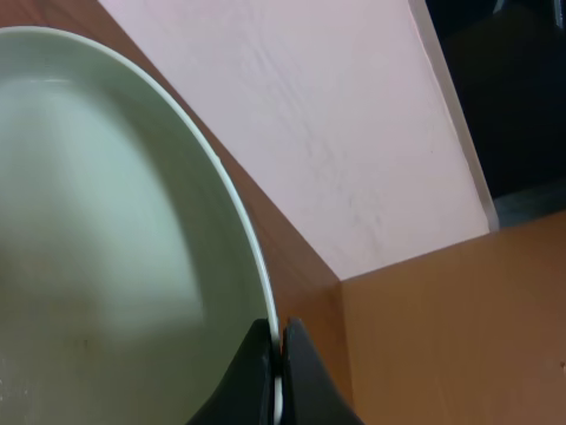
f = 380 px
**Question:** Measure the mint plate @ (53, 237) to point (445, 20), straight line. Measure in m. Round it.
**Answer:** around 0.60 metres

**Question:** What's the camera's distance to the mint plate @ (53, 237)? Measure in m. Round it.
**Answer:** around 0.13 metres

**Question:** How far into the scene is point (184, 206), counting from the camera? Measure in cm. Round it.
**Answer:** around 12 centimetres

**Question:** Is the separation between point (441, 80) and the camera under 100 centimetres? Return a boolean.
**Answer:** true

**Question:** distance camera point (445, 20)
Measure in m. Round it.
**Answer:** around 0.56 metres

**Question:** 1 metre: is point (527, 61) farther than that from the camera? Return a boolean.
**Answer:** false

